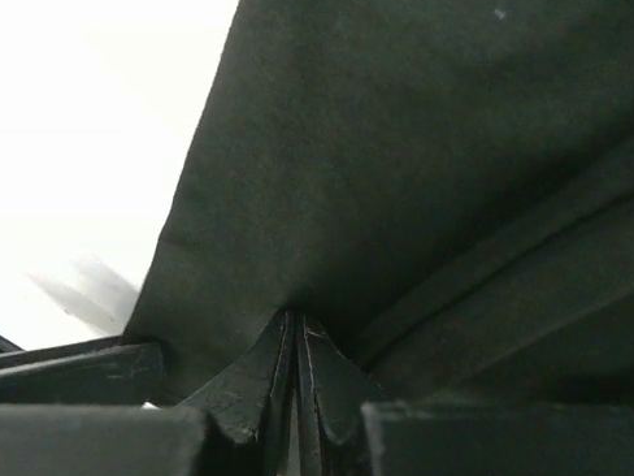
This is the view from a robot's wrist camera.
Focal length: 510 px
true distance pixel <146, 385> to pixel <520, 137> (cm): 14.2
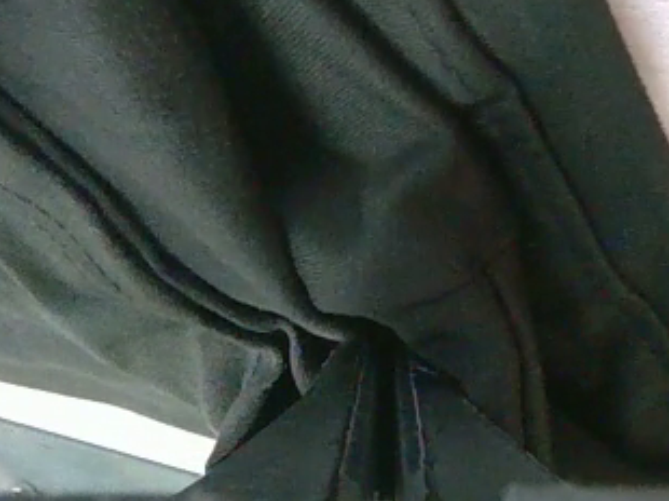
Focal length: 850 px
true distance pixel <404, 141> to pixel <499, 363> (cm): 3.6
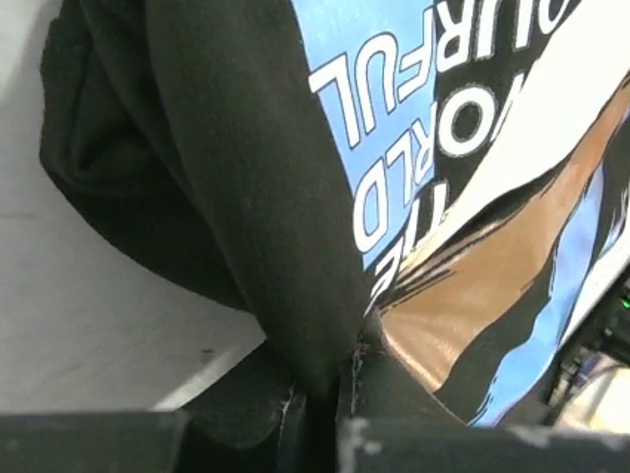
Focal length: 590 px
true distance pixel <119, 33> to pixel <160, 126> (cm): 1.4
